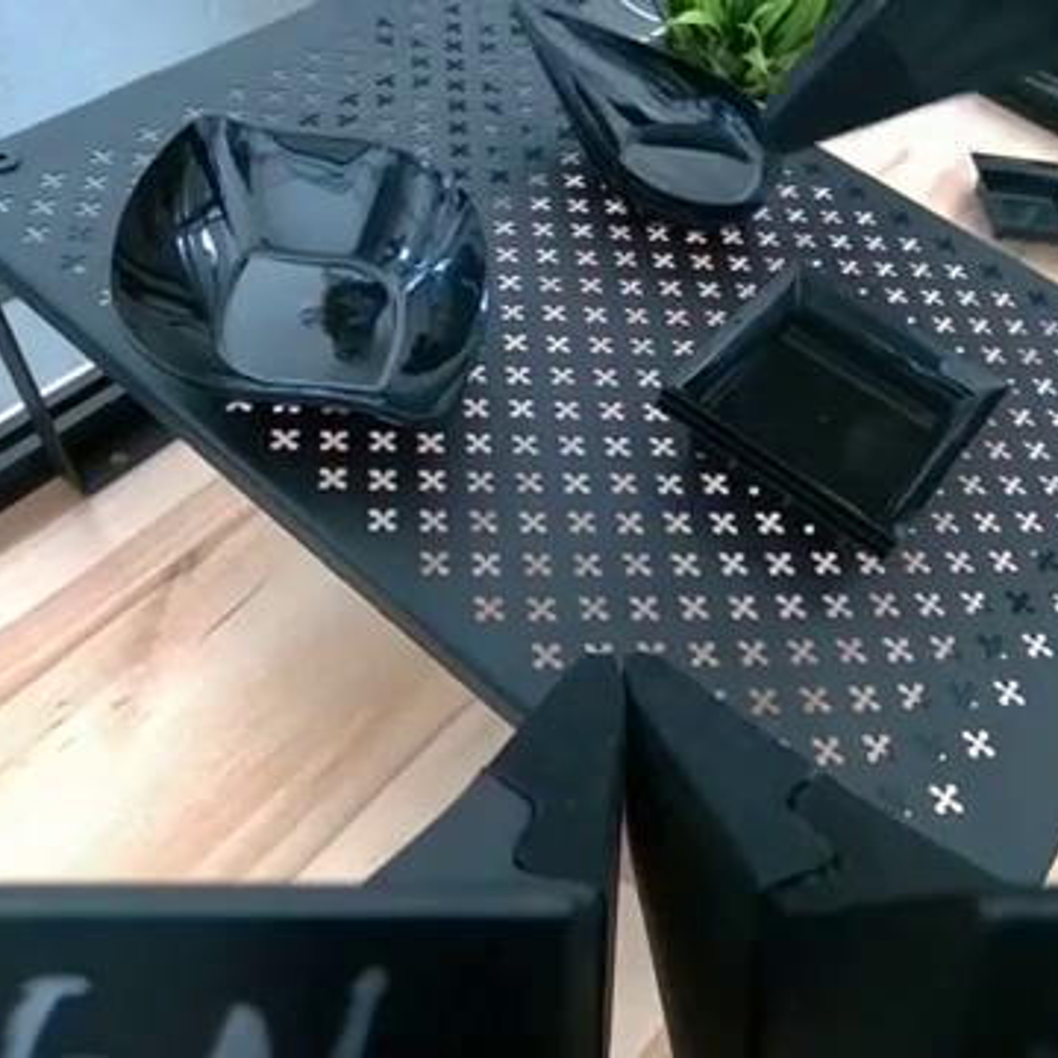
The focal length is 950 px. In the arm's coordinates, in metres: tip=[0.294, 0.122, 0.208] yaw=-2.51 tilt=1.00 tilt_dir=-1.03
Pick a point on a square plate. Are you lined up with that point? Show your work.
Square plate: pixel (824, 398)
Spot straight below the gripper: (478, 1039)
Offset right in the picture: about 0.068 m
Offset up in the picture: about 0.117 m
Picture right, in the arm's axes = (cos(yaw), sin(yaw)) = (cos(-2.51), sin(-2.51)) = (-0.807, -0.590)
Picture up, in the arm's axes = (-sin(yaw), cos(yaw)) = (0.590, -0.807)
Move = offset right * picture right + offset up * picture up = 0.068 * (-0.807, -0.590) + 0.117 * (0.590, -0.807) = (0.014, -0.135) m
New position = tip + move = (0.294, 0.122) + (0.014, -0.135) = (0.308, -0.013) m
Distance to move = sqrt(0.014^2 + (-0.135)^2) = 0.136 m
Lined up (within 0.02 m)? 0.136 >= 0.02, so no
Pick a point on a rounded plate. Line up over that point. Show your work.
Rounded plate: pixel (301, 263)
Spot straight below the gripper: (478, 1039)
Offset right in the picture: about -0.063 m
Offset up in the picture: about 0.153 m
Picture right, in the arm's axes = (cos(yaw), sin(yaw)) = (cos(-2.51), sin(-2.51)) = (-0.807, -0.590)
Picture up, in the arm's axes = (-sin(yaw), cos(yaw)) = (0.590, -0.807)
Move = offset right * picture right + offset up * picture up = -0.063 * (-0.807, -0.590) + 0.153 * (0.590, -0.807) = (0.141, -0.086) m
New position = tip + move = (0.294, 0.122) + (0.141, -0.086) = (0.435, 0.036) m
Distance to move = sqrt(0.141^2 + (-0.086)^2) = 0.165 m
Lined up before moving (within 0.02 m)? 0.165 >= 0.02, so no
